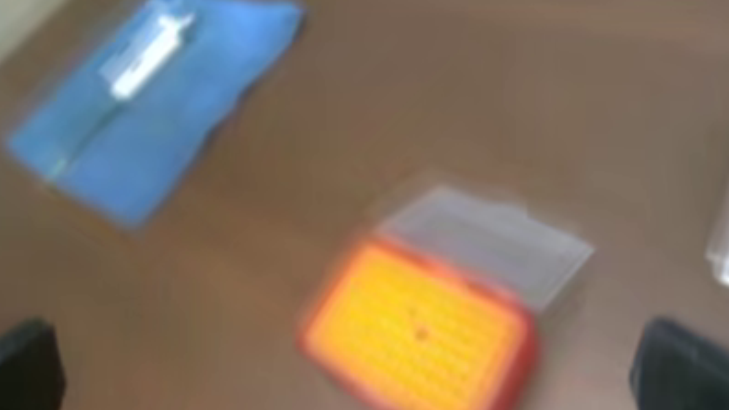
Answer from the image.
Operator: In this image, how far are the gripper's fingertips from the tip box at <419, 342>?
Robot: 27.0cm in a straight line.
